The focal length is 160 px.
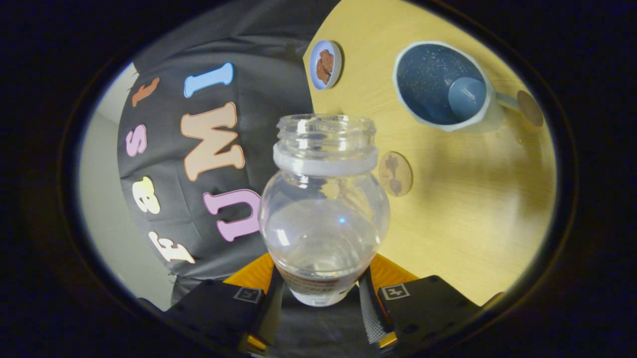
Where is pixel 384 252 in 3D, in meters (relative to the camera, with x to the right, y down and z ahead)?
(0.161, 0.201, 0.372)

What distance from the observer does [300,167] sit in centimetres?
6.3

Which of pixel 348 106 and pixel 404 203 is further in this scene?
pixel 348 106

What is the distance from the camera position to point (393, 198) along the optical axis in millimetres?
305

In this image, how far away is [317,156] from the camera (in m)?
0.061

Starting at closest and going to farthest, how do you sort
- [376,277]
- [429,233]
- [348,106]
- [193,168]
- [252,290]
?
[252,290], [376,277], [429,233], [348,106], [193,168]

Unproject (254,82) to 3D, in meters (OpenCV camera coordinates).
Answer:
(-0.325, -0.562, 0.575)

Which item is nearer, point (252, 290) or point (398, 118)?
point (252, 290)

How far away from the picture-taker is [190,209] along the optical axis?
63.3 centimetres

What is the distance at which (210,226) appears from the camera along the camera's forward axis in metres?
0.683

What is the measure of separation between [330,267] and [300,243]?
2.1 centimetres

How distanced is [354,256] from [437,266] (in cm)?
26.7

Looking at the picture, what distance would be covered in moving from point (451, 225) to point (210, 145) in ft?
2.859

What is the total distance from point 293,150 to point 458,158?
0.208 metres

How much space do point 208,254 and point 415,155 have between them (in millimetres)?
1084

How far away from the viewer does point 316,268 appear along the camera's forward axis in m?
0.070

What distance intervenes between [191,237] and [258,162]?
647mm

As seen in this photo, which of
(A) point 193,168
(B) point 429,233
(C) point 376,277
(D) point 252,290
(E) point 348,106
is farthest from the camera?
(A) point 193,168

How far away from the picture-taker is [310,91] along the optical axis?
1.949 ft

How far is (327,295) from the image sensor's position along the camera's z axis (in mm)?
91

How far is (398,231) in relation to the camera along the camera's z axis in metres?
0.304

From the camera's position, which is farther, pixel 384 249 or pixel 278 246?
pixel 384 249

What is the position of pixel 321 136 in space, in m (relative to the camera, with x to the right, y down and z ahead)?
(-0.001, -0.021, 0.059)
